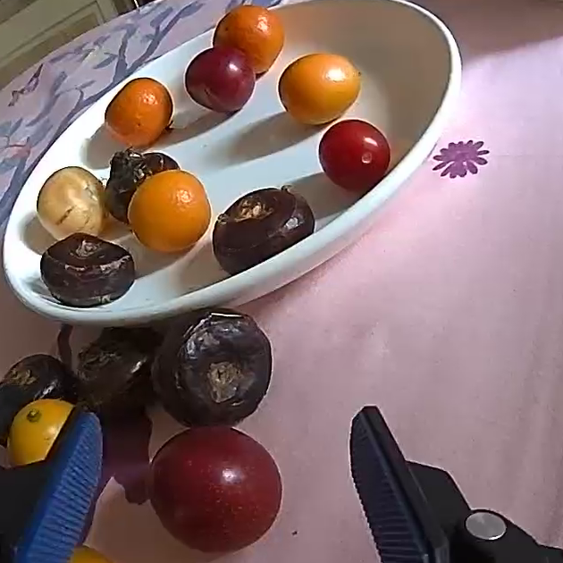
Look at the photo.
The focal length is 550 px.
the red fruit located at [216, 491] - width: 3.7 cm
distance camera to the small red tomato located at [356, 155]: 20.4 cm
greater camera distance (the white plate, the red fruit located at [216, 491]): the white plate
